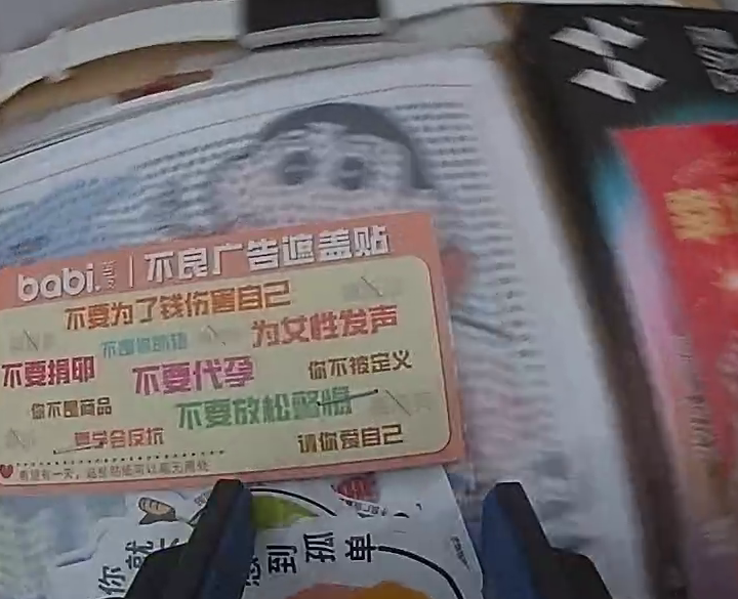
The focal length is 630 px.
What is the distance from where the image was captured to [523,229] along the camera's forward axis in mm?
139

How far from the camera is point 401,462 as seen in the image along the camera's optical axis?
124 mm

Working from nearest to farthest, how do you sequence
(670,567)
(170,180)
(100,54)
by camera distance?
(670,567) < (170,180) < (100,54)

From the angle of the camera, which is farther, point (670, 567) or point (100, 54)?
point (100, 54)

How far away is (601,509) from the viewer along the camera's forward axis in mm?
123

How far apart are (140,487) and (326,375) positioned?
46 mm

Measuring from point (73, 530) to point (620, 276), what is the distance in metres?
0.13

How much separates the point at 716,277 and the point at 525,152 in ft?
0.18

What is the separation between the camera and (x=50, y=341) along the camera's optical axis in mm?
131

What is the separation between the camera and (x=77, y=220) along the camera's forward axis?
0.14 m

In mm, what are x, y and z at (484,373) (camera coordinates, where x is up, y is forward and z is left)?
(-15, 129, -24)

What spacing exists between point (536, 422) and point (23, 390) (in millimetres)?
114

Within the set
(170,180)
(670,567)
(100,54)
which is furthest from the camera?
(100,54)

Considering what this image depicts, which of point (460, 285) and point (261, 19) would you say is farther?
point (261, 19)

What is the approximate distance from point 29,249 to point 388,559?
0.11 metres

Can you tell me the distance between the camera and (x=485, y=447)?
125 mm

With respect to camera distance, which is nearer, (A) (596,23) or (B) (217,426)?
(B) (217,426)

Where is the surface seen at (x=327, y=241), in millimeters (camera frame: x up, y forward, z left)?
(13, 136, 9)

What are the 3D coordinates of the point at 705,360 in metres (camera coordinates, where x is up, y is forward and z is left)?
(-0.013, 0.129, -0.077)

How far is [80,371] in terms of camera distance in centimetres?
12.9

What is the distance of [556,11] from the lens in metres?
0.16

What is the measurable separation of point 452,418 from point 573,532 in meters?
0.04

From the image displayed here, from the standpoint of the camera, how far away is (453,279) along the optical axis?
0.441 feet
